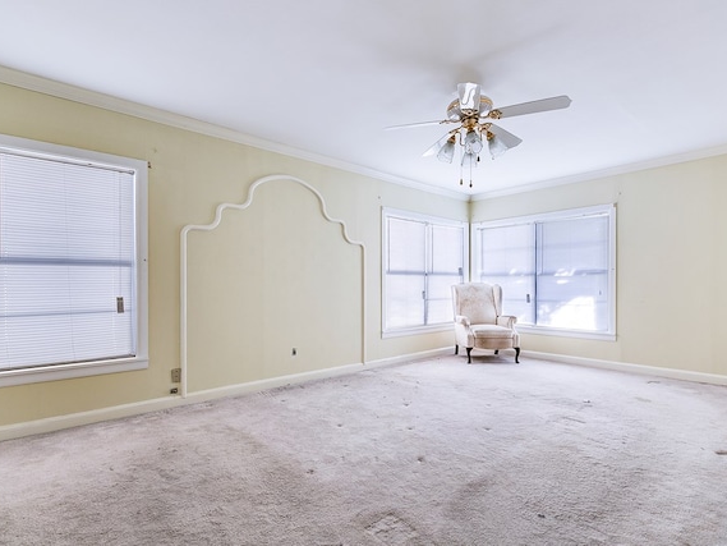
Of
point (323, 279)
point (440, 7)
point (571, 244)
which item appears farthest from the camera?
point (571, 244)

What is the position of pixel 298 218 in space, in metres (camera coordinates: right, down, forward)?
(-0.73, -0.61, 4.42)

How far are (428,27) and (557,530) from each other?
265 centimetres

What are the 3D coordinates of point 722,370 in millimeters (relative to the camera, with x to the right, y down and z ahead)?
(3841, 1040, 4394)

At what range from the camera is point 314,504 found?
196cm

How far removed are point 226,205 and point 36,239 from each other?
1.50m

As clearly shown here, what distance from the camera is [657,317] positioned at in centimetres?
484

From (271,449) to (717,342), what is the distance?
4801 millimetres

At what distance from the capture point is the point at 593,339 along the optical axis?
5345 millimetres

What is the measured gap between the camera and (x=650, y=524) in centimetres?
184

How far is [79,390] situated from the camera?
297 centimetres

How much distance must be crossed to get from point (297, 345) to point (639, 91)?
3790 mm

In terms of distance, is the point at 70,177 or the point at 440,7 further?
the point at 70,177

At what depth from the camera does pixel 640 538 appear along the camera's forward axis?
1736mm

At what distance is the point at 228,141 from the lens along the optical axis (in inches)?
153

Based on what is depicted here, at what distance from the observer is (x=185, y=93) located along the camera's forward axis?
310 cm

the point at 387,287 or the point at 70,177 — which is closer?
the point at 70,177

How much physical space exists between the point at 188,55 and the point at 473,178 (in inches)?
161

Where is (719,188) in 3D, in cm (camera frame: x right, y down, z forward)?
(384, -91, 442)

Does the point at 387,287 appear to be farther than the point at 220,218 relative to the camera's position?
Yes

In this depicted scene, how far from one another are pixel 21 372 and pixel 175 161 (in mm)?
2007

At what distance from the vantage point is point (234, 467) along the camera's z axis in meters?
2.34

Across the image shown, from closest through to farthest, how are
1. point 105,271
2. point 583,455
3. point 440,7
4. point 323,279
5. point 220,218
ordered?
point 440,7 < point 583,455 < point 105,271 < point 220,218 < point 323,279
